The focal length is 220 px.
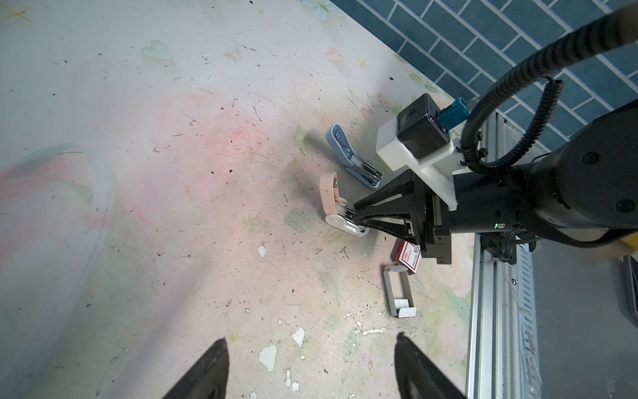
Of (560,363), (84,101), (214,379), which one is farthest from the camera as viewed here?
(560,363)

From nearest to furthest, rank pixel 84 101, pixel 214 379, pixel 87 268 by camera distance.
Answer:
1. pixel 214 379
2. pixel 87 268
3. pixel 84 101

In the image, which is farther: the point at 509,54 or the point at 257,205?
the point at 509,54

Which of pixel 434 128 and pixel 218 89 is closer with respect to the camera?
pixel 434 128

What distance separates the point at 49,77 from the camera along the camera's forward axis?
0.24 meters

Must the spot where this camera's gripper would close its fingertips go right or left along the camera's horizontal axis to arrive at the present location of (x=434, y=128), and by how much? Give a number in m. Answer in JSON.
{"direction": "right", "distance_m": 0.090}

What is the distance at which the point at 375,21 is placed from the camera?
1.766ft

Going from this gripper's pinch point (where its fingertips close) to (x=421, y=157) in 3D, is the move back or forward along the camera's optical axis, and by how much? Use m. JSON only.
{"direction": "forward", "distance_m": 0.085}

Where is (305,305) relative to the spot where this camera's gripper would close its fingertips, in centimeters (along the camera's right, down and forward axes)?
(-0.5, 4.1, 15.6)

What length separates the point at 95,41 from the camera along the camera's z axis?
275 mm

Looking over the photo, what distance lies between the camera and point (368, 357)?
25.5cm

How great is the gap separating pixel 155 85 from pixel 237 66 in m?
0.12

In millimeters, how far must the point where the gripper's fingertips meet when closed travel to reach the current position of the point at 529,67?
152

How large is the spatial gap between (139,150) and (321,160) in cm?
22.1

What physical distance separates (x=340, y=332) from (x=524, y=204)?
206mm

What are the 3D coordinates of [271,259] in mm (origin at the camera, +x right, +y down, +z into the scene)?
(-44, 45, 255)

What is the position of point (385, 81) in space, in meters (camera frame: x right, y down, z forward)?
(0.153, -0.259, 0.458)

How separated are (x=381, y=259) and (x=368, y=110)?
0.26 meters

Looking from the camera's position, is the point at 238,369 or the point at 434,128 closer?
the point at 434,128

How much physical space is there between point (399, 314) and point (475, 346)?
0.454 ft

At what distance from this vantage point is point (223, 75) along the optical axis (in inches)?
12.68

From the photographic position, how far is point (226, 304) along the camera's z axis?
0.23m

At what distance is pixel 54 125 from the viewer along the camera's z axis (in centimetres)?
22.8

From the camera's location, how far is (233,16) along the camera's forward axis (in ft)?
1.22

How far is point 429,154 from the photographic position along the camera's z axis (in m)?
0.18

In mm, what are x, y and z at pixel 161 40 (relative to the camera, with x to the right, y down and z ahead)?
(-204, -227, 307)

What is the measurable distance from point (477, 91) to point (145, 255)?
743 mm
